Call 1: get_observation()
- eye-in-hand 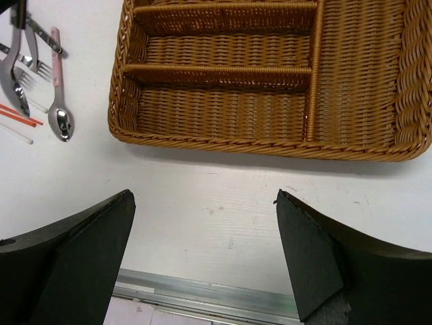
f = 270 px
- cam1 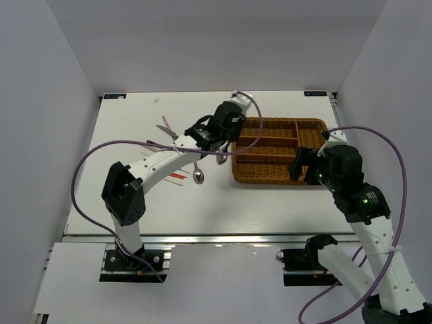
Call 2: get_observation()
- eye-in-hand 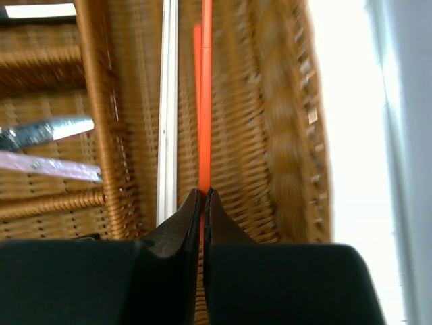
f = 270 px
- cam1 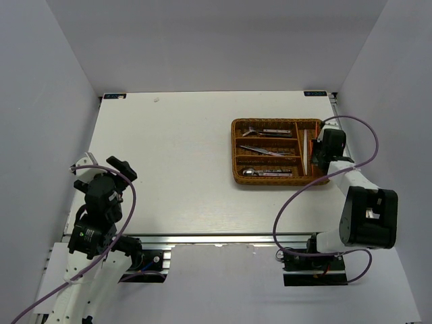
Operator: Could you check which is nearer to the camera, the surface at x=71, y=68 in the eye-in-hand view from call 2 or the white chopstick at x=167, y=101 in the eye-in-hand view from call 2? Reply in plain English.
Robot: The surface at x=71, y=68 in the eye-in-hand view from call 2 is closest.
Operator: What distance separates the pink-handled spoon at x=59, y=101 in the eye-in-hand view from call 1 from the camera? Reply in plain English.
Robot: Its depth is about 45.8cm.
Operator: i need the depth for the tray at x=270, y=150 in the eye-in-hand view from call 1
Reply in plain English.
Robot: 30.7cm or so.
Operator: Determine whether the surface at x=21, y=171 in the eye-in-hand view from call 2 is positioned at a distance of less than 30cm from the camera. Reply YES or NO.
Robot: YES.
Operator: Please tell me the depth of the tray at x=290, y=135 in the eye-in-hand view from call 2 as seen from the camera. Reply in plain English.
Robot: 17.5cm from the camera.
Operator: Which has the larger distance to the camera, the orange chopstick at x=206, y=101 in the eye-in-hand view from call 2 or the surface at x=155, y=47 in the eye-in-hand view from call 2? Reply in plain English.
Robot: The farther one is the surface at x=155, y=47 in the eye-in-hand view from call 2.
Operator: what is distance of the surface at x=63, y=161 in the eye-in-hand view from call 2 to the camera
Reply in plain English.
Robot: It's 19.7cm away.
